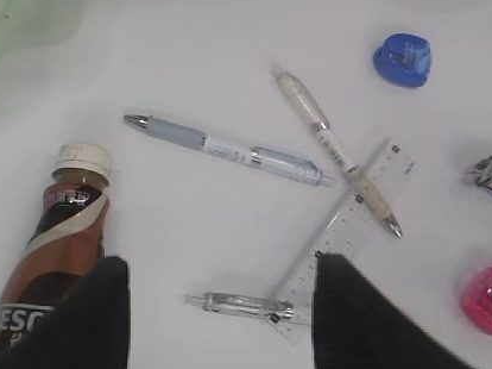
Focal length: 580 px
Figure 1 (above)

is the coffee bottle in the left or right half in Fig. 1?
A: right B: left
B: left
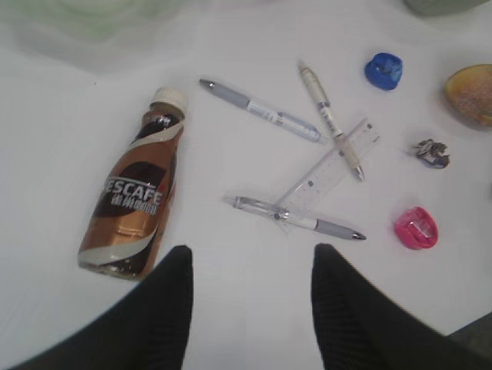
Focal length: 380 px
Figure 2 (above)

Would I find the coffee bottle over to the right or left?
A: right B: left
B: left
